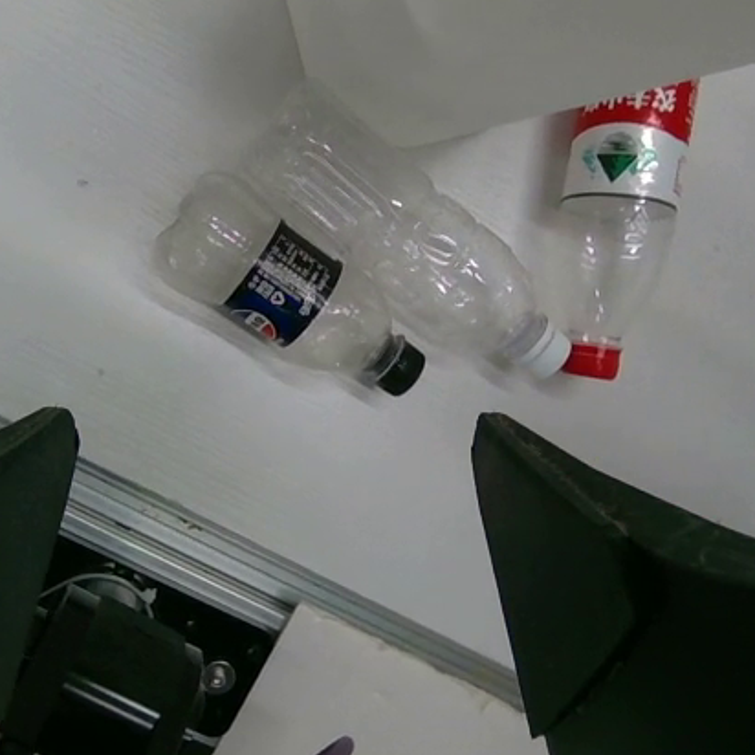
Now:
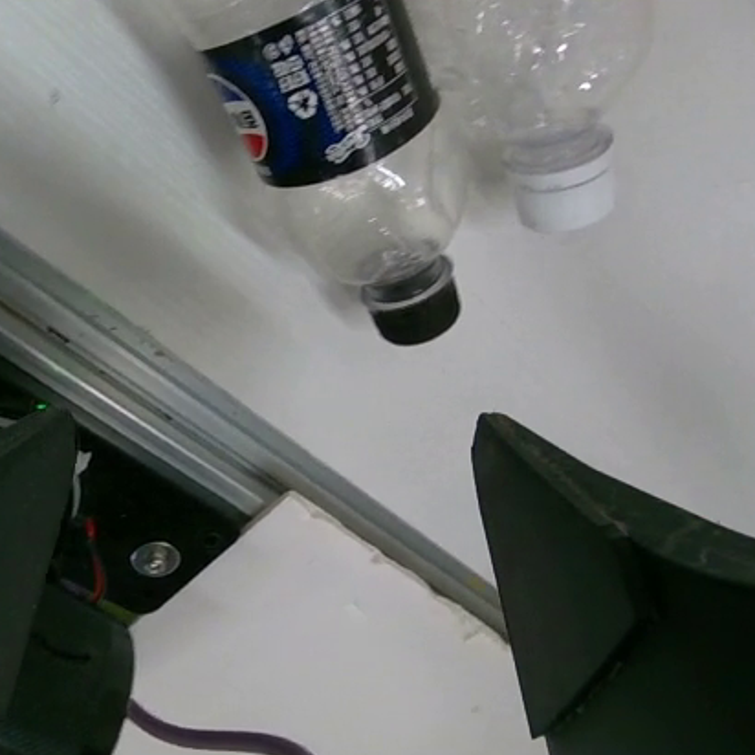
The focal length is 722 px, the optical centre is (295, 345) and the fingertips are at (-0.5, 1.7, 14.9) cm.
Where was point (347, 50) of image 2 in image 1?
[282, 266]
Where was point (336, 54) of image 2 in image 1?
[278, 270]
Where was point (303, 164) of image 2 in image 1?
[293, 325]
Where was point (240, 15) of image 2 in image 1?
[230, 279]
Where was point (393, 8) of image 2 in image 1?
[293, 239]
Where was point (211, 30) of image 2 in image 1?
[221, 292]
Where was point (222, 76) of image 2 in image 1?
[238, 308]
